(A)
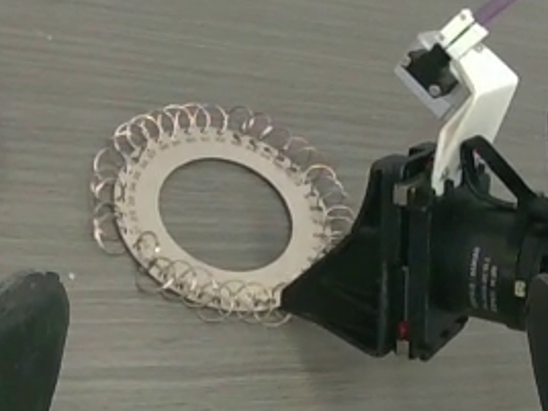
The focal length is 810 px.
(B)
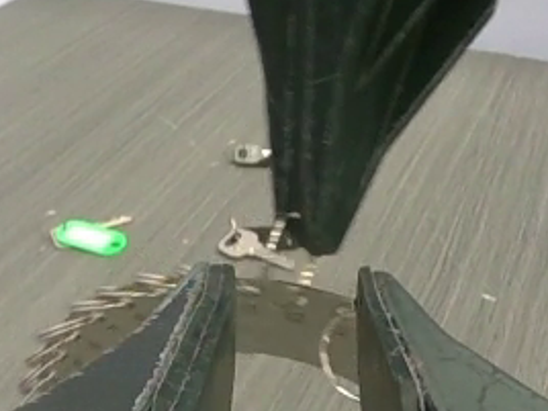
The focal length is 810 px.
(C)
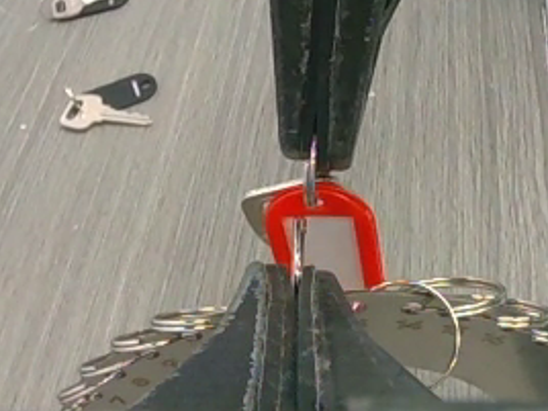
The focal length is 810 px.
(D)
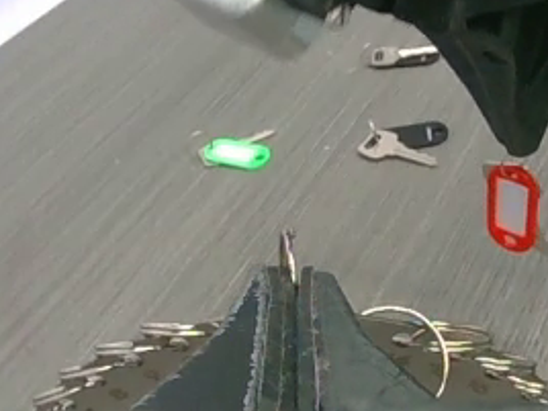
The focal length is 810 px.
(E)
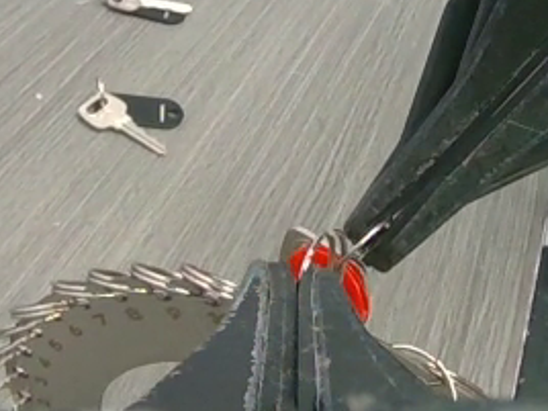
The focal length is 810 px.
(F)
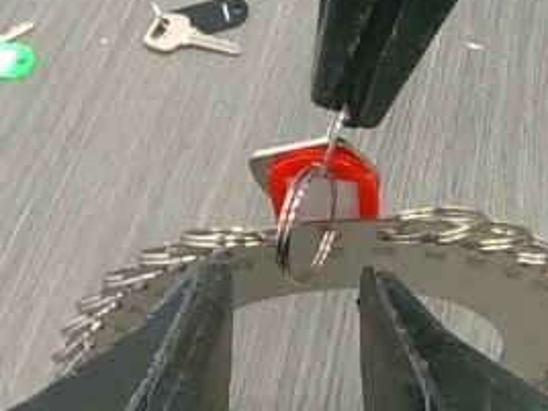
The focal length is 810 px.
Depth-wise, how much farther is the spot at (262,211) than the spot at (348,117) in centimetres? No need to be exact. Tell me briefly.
Just about 20cm.
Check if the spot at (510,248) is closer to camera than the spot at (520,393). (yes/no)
No.
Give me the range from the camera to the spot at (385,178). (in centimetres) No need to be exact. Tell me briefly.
Close to 35cm.
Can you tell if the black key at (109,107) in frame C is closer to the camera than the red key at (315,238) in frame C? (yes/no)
No.
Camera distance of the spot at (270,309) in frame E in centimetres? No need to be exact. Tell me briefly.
The depth is 12cm.
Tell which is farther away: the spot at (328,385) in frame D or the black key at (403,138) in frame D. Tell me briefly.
the black key at (403,138) in frame D
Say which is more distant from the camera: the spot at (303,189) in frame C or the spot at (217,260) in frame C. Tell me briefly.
The spot at (217,260) in frame C is farther.
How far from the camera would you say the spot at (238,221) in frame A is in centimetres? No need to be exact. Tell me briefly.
Roughly 50cm from the viewpoint.
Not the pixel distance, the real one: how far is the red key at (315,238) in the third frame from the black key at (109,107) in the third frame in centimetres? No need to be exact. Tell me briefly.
About 31cm, straight-line.
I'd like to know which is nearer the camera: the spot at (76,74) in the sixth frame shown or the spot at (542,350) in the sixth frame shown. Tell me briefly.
The nearer one is the spot at (542,350) in the sixth frame shown.
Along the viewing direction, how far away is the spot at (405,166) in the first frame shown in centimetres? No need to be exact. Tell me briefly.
Approximately 37cm.
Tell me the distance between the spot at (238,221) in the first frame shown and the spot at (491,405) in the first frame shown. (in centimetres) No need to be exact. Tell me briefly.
They're about 19cm apart.
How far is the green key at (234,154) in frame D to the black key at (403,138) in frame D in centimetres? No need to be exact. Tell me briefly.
Looks like 11cm.
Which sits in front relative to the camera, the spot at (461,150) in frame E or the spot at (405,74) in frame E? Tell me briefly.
It's the spot at (461,150) in frame E.
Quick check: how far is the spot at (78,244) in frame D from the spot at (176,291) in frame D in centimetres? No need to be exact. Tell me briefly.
I'd say 9cm.
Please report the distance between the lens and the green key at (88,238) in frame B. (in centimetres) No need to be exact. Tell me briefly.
Close to 52cm.
